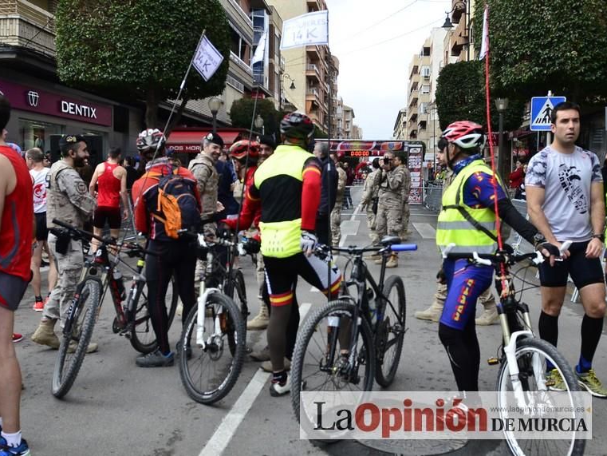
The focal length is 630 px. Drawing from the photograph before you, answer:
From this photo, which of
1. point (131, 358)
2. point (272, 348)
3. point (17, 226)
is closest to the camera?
point (17, 226)

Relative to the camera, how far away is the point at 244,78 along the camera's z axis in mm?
38737

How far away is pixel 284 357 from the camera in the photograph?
13.8ft

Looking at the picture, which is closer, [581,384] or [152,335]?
[581,384]

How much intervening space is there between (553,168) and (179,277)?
9.51 feet

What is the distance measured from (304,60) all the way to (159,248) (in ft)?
231

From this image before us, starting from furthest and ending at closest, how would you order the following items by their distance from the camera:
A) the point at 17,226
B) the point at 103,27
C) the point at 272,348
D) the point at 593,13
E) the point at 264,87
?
the point at 264,87 > the point at 103,27 > the point at 593,13 > the point at 272,348 > the point at 17,226

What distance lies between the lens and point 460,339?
3581 millimetres

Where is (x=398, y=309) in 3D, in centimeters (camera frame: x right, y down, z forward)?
(71, 61, 475)

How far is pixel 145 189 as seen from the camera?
16.3 ft

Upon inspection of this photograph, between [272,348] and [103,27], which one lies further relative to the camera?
[103,27]

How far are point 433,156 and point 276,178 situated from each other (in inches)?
2669

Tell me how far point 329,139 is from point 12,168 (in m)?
2.44

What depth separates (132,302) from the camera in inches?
203

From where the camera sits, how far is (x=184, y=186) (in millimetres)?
4905

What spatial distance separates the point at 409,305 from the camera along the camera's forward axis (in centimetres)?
759

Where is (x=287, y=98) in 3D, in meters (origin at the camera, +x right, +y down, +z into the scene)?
(-1.72, -13.85, 67.23)

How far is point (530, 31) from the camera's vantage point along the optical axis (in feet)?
49.6

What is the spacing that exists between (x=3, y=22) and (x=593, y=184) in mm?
15777

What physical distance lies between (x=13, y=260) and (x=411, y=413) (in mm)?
2556

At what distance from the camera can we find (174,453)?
3488mm

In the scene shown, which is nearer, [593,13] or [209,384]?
[209,384]

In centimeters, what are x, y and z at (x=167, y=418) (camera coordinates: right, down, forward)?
(-87, 121, 398)
